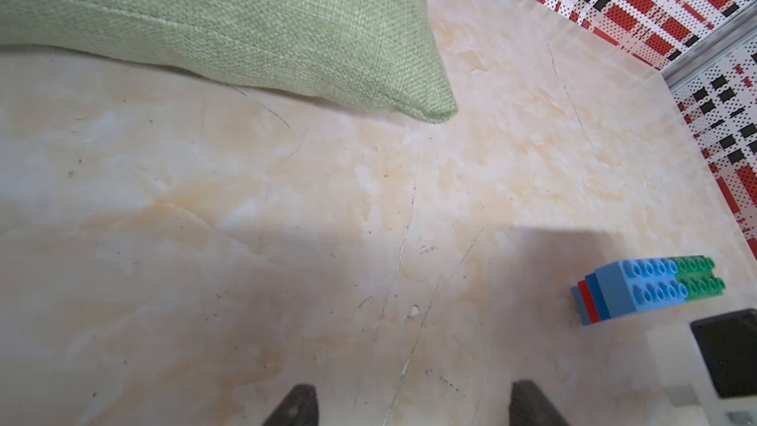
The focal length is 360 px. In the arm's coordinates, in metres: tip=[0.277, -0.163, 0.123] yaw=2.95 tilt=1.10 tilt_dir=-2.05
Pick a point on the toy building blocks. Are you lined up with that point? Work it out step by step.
Toy building blocks: at (651, 286)
Going straight down, the gripper lands at: (302, 418)
Offset right in the image ≈ 0.203 m
Offset up in the image ≈ 0.072 m
Image right, in the arm's axes = (cos(yaw), sin(yaw)) = (cos(2.95), sin(2.95)) = (-0.982, 0.190)
Image up, in the arm's axes = (-sin(yaw), cos(yaw)) = (-0.190, -0.982)
Move = offset right × image right + offset up × image up = 0.203 × (-0.982, 0.190) + 0.072 × (-0.190, -0.982) = (-0.213, -0.032) m
Target = tip + move = (0.277, -0.163) + (-0.213, -0.032) = (0.064, -0.195) m
Length of the move = √((-0.213)² + (-0.032)²) = 0.215 m
Lined up (within 0.02 m)? 0.215 ≥ 0.02, so no
